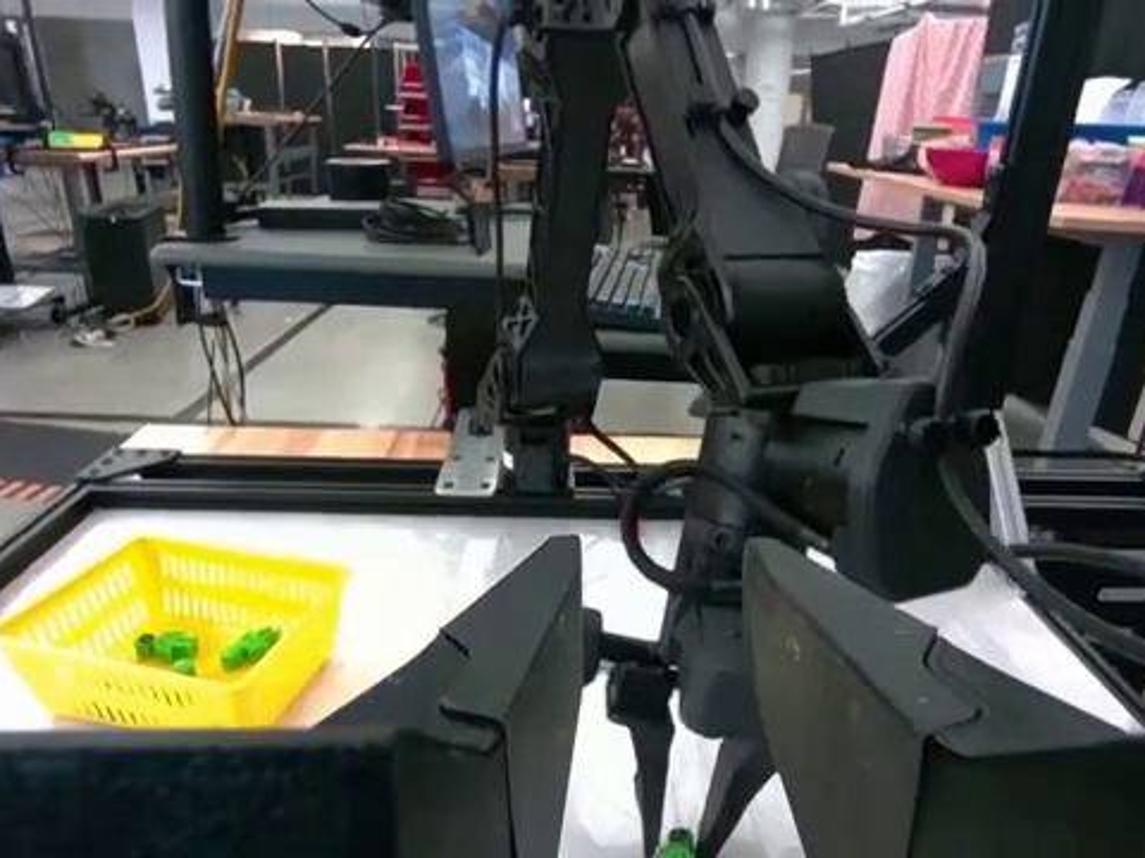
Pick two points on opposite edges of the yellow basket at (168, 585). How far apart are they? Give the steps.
Real size: about 15.8 cm
Opposite edges: (20, 614), (322, 659)
Apparent size = sqrt((322 - 20)^2 + (659 - 614)^2) = 305 px
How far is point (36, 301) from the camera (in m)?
3.773
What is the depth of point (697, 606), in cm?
31.5
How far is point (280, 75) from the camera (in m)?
5.243
